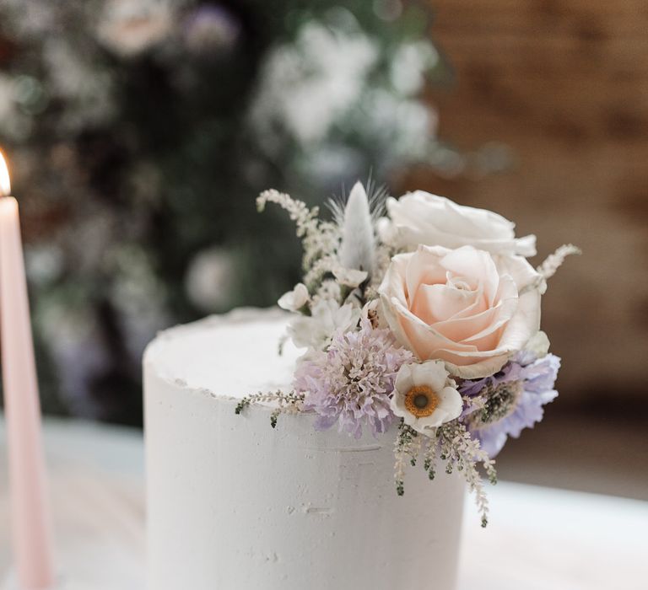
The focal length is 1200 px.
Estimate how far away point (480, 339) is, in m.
0.463
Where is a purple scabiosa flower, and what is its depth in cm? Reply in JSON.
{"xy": [353, 380], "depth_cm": 46.1}
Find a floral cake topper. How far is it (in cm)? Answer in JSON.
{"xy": [418, 329], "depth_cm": 46.0}
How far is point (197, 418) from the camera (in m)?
0.491
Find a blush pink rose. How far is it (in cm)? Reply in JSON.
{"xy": [461, 307], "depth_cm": 46.3}
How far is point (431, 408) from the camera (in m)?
0.453
